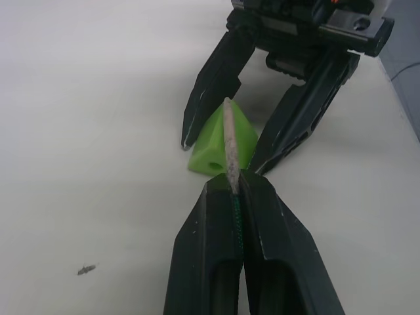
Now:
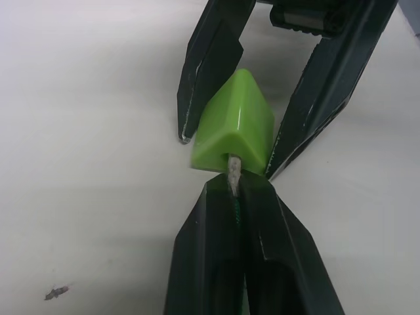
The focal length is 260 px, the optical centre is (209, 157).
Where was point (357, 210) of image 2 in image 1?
[323, 212]
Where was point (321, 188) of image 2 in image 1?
[296, 194]
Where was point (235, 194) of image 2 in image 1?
on the gripper
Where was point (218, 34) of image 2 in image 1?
[220, 72]
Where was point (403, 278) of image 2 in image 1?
[353, 265]
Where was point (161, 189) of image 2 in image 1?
[171, 190]
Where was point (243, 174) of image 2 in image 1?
on the gripper
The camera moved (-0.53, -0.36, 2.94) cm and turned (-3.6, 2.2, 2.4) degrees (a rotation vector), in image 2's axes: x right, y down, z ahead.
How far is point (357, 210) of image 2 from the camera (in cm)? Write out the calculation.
Match in image 1: (323, 212)
Lens distortion: small
Without the rotation = (323, 212) rotated by (3.6, -2.2, -2.4) degrees = (312, 190)
Shift in x = 312 - 357 = -45 px
Pixels from centre = 312 - 209 = 103 px
Depth = (focal length * move right - pixels from centre * move ahead) / shift = (260 * (-0.53) - 103 * 2.94) / (-45) = (-137.8 - 302.82) / (-45) = -440.62 / (-45) = 9.8 cm
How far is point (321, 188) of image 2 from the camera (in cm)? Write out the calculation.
Match in image 1: (296, 194)
Lens distortion: small
Without the rotation = (296, 194) rotated by (3.6, -2.2, -2.4) degrees = (286, 174)
Shift in x = 286 - 321 = -35 px
Pixels from centre = 286 - 209 = 77 px
Depth = (focal length * move right - pixels from centre * move ahead) / shift = (260 * (-0.53) - 77 * 2.94) / (-35) = (-137.8 - 226.38) / (-35) = -364.18 / (-35) = 10.4 cm
